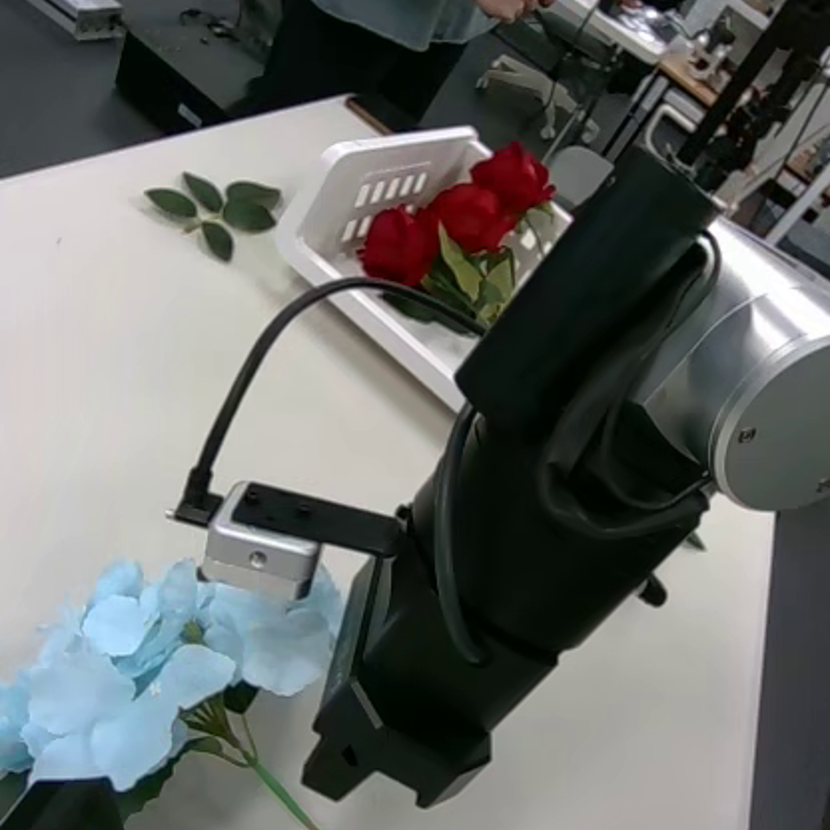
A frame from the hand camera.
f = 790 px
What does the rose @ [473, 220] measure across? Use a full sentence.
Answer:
The width of the rose @ [473, 220] is 0.074 m.
